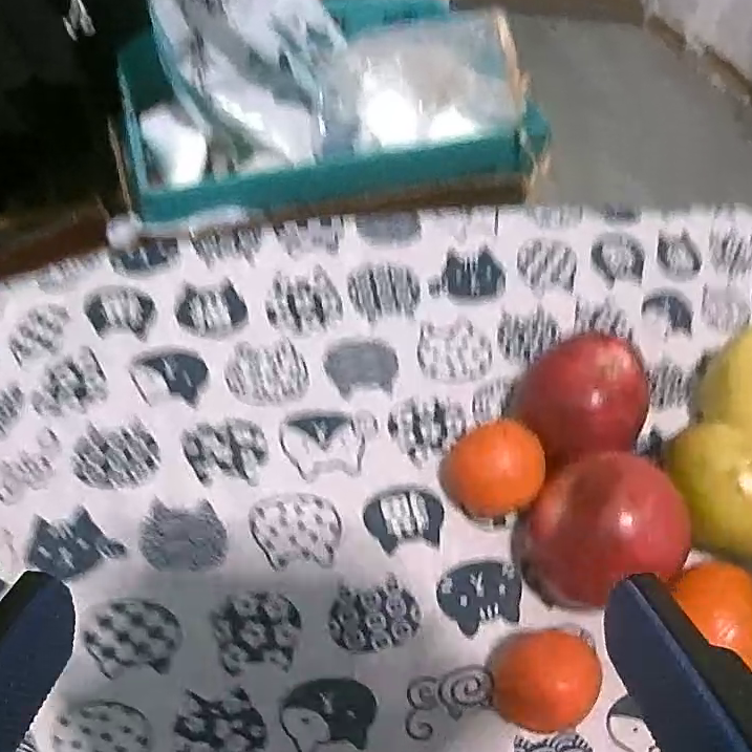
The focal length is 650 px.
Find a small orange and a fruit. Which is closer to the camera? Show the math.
Small orange: pixel (494, 470), depth ≈ 28.2 cm
Fruit: pixel (610, 517), depth ≈ 23.7 cm
Compare the depths: 23.7 < 28.2
Answer: fruit
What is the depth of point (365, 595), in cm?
27.9
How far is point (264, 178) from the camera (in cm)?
45.7
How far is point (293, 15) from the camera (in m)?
0.54
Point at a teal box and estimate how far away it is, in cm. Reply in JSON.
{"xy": [511, 153], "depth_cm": 50.8}
